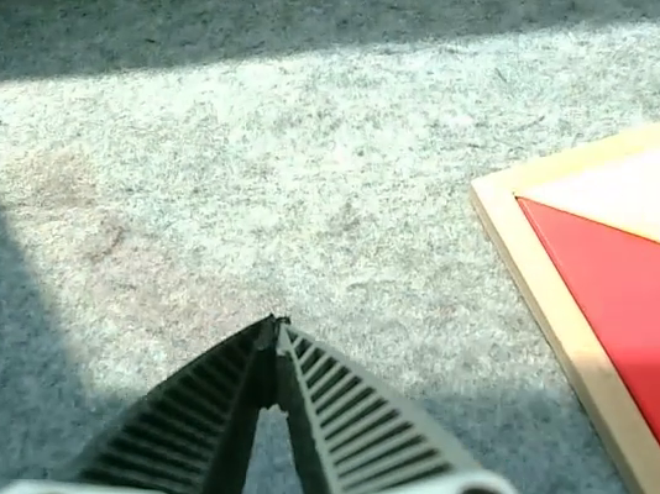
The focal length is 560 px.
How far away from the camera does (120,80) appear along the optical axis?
24.4cm

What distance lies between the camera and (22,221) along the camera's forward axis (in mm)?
213

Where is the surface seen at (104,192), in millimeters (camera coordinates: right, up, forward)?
(-88, 21, 215)

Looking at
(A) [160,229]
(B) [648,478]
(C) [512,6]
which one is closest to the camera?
(B) [648,478]

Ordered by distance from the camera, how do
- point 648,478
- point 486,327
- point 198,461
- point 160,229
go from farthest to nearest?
point 160,229
point 486,327
point 648,478
point 198,461

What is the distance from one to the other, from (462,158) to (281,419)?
112mm

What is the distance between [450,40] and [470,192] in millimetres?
77

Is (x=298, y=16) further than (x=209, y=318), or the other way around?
(x=298, y=16)

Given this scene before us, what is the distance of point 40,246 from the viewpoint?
20.6 centimetres

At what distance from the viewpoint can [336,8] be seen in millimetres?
253

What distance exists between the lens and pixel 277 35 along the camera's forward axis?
0.25m

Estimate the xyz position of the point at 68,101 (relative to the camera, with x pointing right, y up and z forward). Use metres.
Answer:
(-0.115, 0.064, 0.241)

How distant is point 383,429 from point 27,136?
0.21 meters

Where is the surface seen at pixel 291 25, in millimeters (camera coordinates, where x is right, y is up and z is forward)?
(-18, 100, 250)

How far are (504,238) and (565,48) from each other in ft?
0.32

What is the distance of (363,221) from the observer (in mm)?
197

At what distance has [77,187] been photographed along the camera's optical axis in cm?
21.8

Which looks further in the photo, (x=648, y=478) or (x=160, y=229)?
(x=160, y=229)

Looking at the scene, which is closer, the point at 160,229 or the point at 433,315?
the point at 433,315

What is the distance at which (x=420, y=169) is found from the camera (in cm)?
20.5

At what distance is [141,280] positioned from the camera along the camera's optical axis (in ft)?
0.64

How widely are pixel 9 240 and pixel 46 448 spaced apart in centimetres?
8.4

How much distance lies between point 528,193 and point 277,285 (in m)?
0.09
